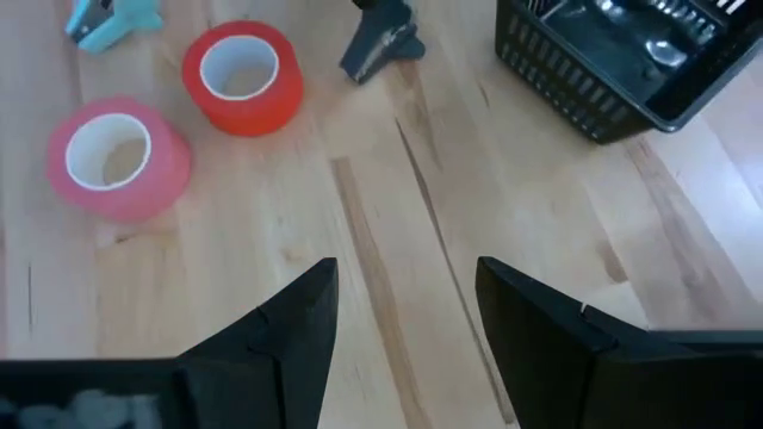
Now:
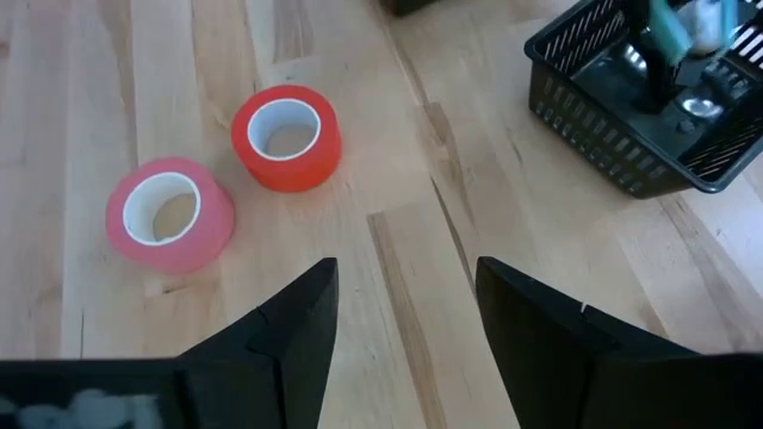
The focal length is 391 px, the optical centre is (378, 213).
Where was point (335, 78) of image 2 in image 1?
[296, 15]
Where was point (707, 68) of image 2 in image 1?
[675, 13]
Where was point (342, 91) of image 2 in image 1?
[304, 29]
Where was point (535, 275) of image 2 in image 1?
[499, 219]
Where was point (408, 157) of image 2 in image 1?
[373, 100]
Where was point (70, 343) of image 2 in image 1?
[17, 297]
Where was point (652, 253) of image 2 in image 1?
[612, 196]
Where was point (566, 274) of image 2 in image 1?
[529, 218]
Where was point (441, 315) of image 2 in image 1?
[405, 259]
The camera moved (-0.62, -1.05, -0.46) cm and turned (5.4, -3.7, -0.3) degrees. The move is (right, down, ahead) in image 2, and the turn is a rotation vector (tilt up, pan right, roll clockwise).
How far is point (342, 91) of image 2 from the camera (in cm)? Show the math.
Match in image 1: (304, 29)
Lens distortion: small
Without the rotation = (304, 29) rotated by (-5.4, 3.7, 0.3) degrees = (333, 73)
Shift in y = 73 - 91 = -18 px
Pixels from centre = 73 - 213 = -140 px
Depth = (focal length × move down - pixels from centre × move ahead) / shift = (391 × (-1.05) - (-140) × (-0.46)) / (-18) = (-410.55 - 64.4) / (-18) = -474.95 / (-18) = 26.4 cm
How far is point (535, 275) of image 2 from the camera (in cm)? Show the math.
Match in image 1: (499, 219)
Lens distortion: small
Without the rotation = (499, 219) rotated by (-5.4, 3.7, 0.3) degrees = (528, 257)
Shift in y = 257 - 275 = -18 px
Pixels from centre = 257 - 213 = 44 px
Depth = (focal length × move down - pixels from centre × move ahead) / shift = (391 × (-1.05) - 44 × (-0.46)) / (-18) = (-410.55 - (-20.24)) / (-18) = -390.31 / (-18) = 21.7 cm
